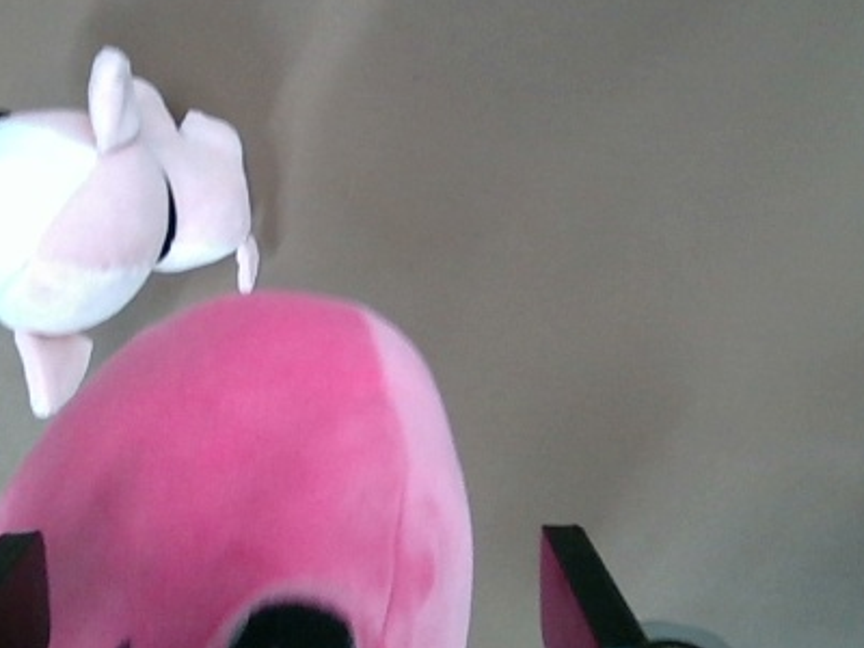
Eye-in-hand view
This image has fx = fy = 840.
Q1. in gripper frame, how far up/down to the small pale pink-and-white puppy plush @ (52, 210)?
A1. The up/down move of the end effector in its own frame that lines it up with the small pale pink-and-white puppy plush @ (52, 210) is 4.9 cm up.

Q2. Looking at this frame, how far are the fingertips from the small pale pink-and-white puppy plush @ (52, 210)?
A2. The gap between the jaw tips and the small pale pink-and-white puppy plush @ (52, 210) is about 23.0 cm.

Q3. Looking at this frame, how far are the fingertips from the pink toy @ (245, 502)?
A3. The gap between the jaw tips and the pink toy @ (245, 502) is about 2.6 cm.

